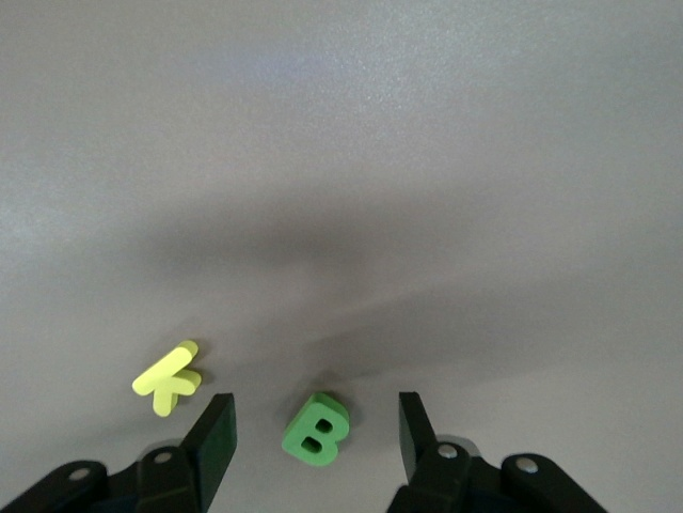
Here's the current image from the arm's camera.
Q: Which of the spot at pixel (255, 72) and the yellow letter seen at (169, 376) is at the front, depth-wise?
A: The spot at pixel (255, 72)
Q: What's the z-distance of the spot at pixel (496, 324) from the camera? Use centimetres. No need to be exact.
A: 16 centimetres
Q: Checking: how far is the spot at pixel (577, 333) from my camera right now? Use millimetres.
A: 156 millimetres
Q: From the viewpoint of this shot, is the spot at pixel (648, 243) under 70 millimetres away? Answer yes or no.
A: No
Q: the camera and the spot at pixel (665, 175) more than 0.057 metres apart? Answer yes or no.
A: Yes
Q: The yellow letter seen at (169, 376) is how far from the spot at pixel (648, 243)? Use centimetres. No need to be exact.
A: 18 centimetres
